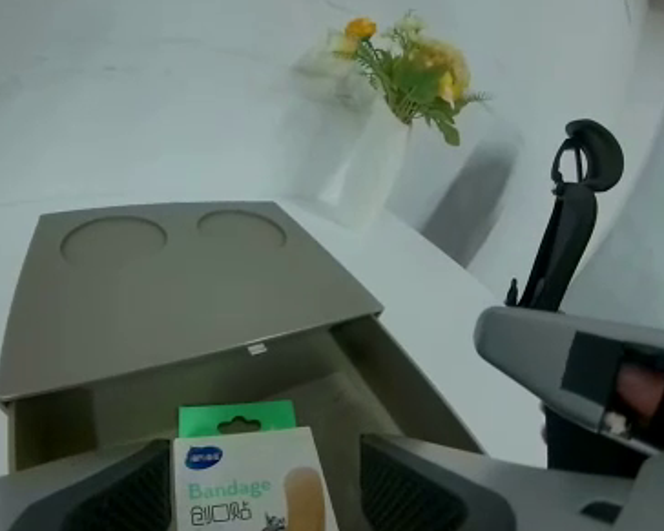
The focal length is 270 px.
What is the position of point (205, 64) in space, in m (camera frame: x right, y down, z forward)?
(-0.138, -0.249, 0.279)

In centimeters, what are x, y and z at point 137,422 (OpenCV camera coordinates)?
(-10.2, 8.3, 10.7)

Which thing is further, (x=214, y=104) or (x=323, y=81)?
(x=323, y=81)

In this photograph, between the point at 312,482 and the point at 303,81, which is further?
the point at 303,81

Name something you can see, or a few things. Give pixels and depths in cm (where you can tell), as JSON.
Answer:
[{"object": "grey-brown box-shaped container", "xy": [165, 301], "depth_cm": 13.0}, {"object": "black office chair", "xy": [575, 212]}]

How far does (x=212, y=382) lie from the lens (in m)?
0.15

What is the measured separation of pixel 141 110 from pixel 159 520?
38.4 centimetres

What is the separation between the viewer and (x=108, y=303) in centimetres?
11.3

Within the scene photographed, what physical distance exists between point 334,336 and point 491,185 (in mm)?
878

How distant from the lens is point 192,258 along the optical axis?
0.17 m

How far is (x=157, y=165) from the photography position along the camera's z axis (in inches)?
12.27

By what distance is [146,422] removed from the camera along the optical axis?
0.361 feet

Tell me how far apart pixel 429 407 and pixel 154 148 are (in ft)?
1.31

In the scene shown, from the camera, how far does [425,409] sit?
0.538ft

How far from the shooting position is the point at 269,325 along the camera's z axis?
0.14 m

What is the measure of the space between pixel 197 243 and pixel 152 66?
0.809 feet

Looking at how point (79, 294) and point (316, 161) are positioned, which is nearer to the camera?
point (79, 294)

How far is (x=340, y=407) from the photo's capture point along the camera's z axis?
6.82 inches
